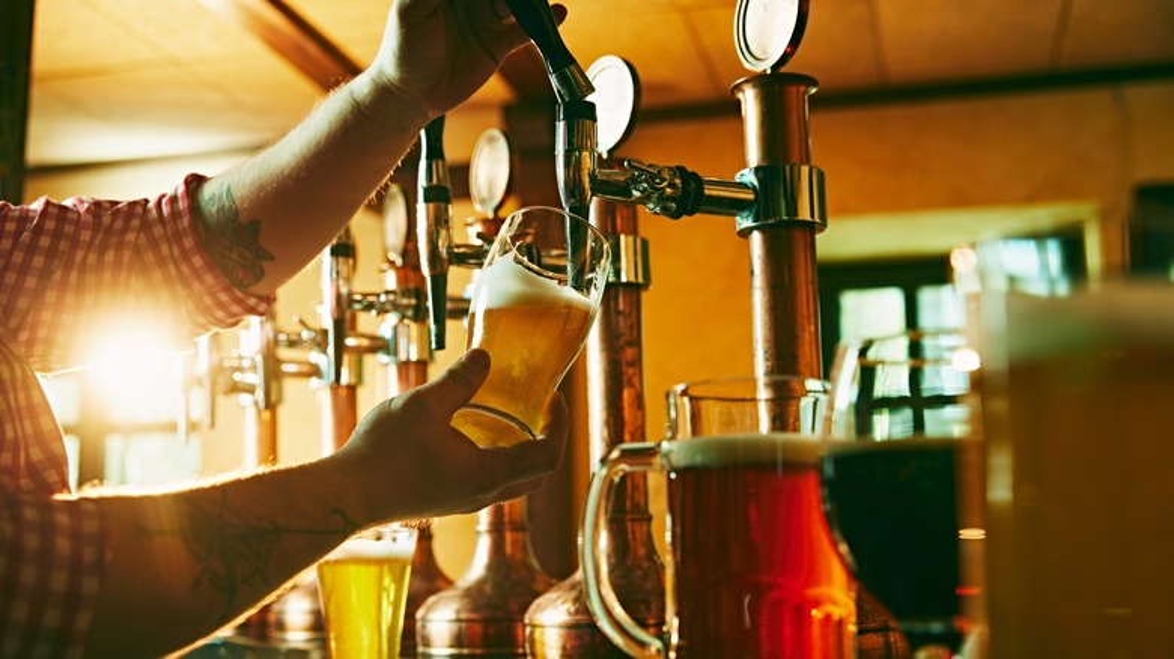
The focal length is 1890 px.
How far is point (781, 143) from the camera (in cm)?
131.1
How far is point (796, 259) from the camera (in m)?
1.284
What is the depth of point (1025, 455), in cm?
89.3
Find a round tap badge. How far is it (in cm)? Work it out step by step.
Location: (489, 172)
Edges: (486, 215), (494, 128)
Apparent size = sqrt((494 - 486)**2 + (215 - 128)**2) = 87 px
Physical size ~ 8.2 cm
Distance = focal length * physical size / apparent size = 1890 * 8.2 / 87 = 178.1 cm
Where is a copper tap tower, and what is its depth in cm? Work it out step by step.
Location: (611, 408)
Edges: (598, 656), (629, 65)
Apparent size = sqrt((629 - 598)**2 + (656 - 65)**2) = 592 px
Physical size ~ 44.7 cm
Distance = focal length * physical size / apparent size = 1890 * 44.7 / 592 = 142.7 cm
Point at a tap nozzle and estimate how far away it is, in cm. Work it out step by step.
Location: (434, 226)
Edges: (434, 121), (437, 349)
Apparent size = sqrt((437 - 434)**2 + (349 - 121)**2) = 228 px
Physical size ~ 18.0 cm
Distance = focal length * physical size / apparent size = 1890 * 18.0 / 228 = 149.2 cm
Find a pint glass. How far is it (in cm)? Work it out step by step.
Location: (532, 318)
Edges: (492, 444), (565, 212)
Apparent size = sqrt((565 - 492)**2 + (444 - 212)**2) = 243 px
Physical size ~ 15.4 cm
Distance = focal length * physical size / apparent size = 1890 * 15.4 / 243 = 119.8 cm
